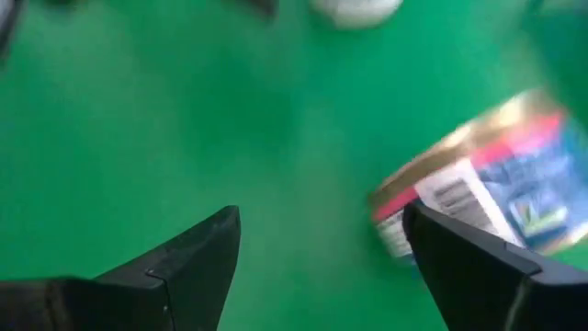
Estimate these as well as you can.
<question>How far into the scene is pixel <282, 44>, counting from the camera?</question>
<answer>Approximately 0.234 metres</answer>
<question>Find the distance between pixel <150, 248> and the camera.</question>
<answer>Approximately 0.181 metres</answer>
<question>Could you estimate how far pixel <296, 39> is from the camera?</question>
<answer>Approximately 0.234 metres</answer>
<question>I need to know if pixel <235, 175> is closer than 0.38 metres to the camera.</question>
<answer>Yes</answer>
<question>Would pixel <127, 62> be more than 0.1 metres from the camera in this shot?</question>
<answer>Yes</answer>
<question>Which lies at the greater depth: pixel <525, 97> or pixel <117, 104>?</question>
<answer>Pixel <117, 104></answer>
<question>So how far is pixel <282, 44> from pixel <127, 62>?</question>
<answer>Approximately 0.133 metres</answer>
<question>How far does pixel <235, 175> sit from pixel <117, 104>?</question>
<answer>Approximately 0.121 metres</answer>
